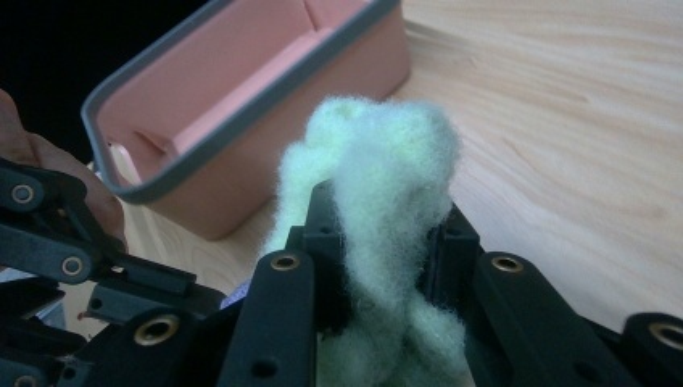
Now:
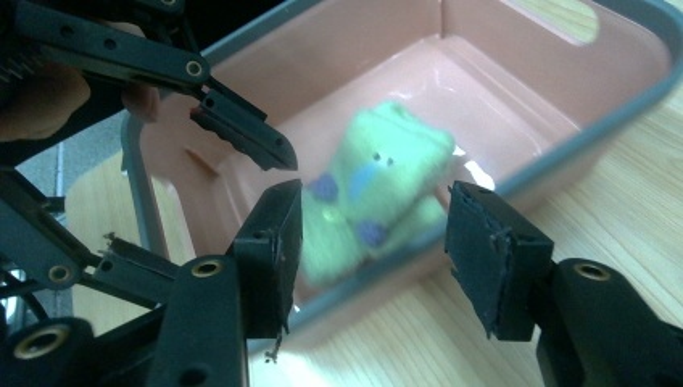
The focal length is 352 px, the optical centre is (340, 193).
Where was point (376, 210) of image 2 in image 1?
hidden
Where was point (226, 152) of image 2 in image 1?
[170, 138]
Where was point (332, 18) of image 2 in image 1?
[227, 26]
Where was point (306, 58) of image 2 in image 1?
[216, 57]
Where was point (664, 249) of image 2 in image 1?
[451, 108]
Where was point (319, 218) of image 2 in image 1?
hidden
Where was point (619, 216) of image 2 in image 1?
[426, 99]
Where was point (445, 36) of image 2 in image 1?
[317, 29]
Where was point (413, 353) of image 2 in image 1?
hidden
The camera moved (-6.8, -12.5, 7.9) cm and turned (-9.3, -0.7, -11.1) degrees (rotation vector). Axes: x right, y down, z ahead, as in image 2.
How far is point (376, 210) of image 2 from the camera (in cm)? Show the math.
Match in image 1: hidden, so can't triangulate
Estimated depth ≈ 19.2 cm
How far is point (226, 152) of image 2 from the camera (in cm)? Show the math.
Match in image 1: (170, 138)
Lens distortion: small
Corrected for the turn = (170, 138) rotated by (9.3, 0.7, 11.1) degrees = (187, 45)
Shift in y = 45 - 152 = -107 px
Pixels from centre = 45 - 193 = -148 px
Depth = (focal length * move down - pixels from centre * move ahead) / shift = (352 * (-12.5) - (-148) * 7.9) / (-107) = (-4400 - (-1169.2)) / (-107) = -3230.8 / (-107) = 30.2 cm
